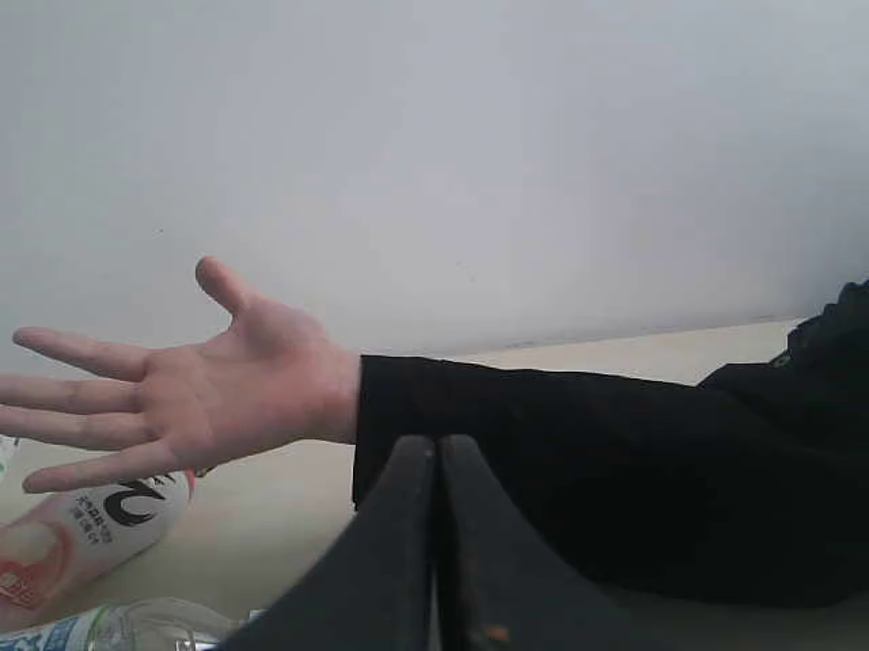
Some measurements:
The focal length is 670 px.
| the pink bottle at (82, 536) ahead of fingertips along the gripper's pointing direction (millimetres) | 241 |
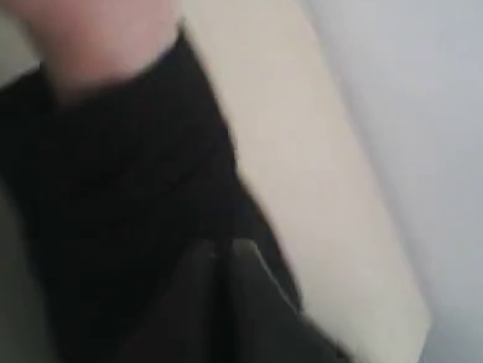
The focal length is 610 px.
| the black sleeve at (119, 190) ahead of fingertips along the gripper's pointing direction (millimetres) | 90 |
